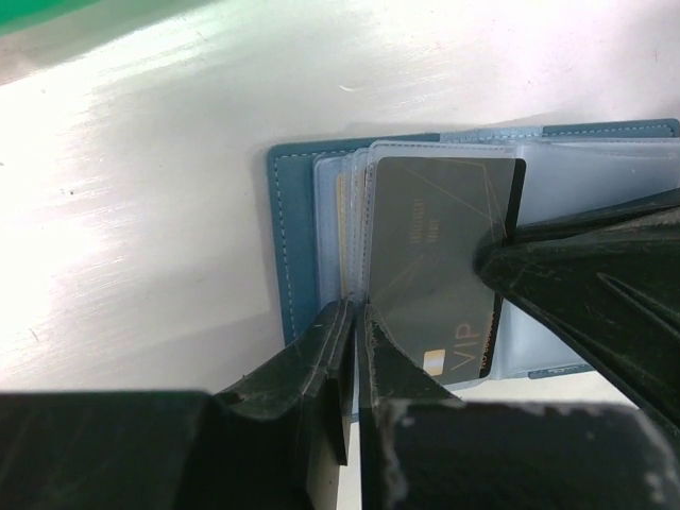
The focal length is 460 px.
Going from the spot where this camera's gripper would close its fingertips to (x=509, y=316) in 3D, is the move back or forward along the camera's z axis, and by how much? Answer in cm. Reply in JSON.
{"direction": "forward", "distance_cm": 1.9}

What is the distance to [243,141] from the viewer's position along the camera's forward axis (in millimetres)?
135

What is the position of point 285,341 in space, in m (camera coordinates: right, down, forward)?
(-0.018, 0.029, 0.156)

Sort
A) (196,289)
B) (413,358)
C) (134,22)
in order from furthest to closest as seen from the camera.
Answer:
1. (413,358)
2. (196,289)
3. (134,22)

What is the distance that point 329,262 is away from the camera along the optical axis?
148 mm

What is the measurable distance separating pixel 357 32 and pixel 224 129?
49 mm

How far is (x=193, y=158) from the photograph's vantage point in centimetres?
13.2

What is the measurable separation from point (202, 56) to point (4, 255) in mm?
72

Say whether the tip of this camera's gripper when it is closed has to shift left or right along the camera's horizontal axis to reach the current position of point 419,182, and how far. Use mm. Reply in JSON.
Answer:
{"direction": "right", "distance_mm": 20}

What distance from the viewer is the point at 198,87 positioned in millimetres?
127

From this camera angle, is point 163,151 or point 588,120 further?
point 588,120

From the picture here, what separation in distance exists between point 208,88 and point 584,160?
4.91 inches

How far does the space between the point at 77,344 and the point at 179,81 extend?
0.258 ft

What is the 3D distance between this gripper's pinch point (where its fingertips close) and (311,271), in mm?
19

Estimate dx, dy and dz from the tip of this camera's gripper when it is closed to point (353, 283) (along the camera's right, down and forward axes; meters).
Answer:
(-0.001, -0.009, 0.001)

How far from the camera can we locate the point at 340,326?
120 mm

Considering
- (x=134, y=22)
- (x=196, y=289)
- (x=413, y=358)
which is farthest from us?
(x=413, y=358)

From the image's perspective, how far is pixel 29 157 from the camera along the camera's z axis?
119mm

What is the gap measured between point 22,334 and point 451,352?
132 mm

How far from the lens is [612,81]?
0.576 ft

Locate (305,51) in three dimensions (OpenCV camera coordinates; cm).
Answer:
(-1.0, -5.9, 13.4)

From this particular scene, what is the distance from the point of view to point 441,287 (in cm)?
15.6

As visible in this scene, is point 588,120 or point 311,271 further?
point 588,120

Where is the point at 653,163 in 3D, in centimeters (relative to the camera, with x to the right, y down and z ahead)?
(11.7, -3.4, 16.4)

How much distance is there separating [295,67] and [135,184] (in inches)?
2.18

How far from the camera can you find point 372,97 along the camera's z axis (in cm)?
14.4

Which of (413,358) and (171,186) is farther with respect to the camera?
(413,358)
